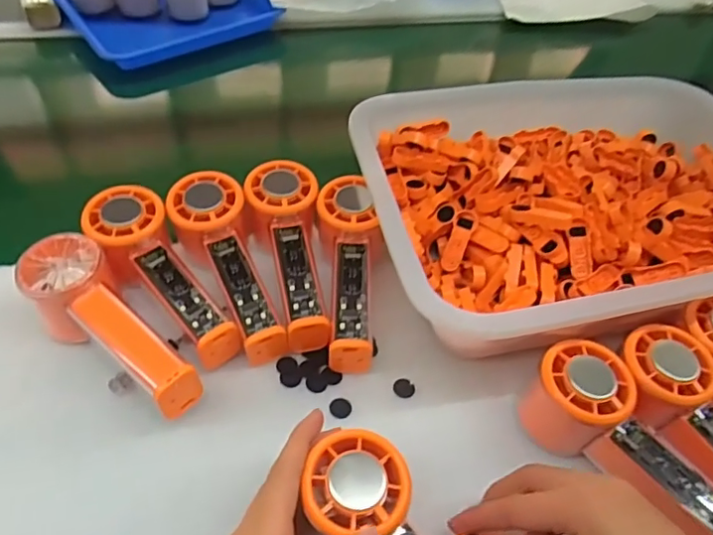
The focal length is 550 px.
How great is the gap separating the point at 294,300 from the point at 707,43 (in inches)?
34.59

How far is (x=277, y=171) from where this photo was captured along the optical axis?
0.449 metres

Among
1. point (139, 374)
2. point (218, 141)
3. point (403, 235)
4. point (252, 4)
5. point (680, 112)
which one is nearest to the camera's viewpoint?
point (139, 374)

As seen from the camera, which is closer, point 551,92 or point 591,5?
point 551,92

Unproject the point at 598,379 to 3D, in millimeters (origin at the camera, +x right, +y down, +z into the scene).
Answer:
(149, 69, 342)

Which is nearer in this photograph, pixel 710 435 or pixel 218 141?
pixel 710 435

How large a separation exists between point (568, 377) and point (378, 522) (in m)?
0.148

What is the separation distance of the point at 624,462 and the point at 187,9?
28.95 inches

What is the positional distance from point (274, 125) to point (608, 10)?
2.211 metres

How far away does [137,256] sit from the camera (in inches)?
15.82

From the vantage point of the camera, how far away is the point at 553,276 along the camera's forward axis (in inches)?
16.13

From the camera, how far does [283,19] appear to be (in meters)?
0.738

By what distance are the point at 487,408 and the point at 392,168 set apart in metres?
0.208

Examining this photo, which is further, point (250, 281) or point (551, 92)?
point (551, 92)

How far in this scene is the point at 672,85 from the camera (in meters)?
0.542

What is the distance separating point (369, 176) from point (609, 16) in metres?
0.595

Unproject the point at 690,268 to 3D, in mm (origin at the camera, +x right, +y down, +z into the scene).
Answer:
(249, 1, 416)

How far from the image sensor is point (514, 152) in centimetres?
47.1

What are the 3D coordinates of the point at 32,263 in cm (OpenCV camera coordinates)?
(-22.0, -0.3, 37.3)

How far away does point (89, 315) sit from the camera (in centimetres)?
36.0

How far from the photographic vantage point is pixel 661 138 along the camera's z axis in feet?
1.866

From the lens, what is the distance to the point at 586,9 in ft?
2.664

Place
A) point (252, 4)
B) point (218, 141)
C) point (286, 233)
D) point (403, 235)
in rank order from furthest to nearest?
point (218, 141) → point (252, 4) → point (286, 233) → point (403, 235)
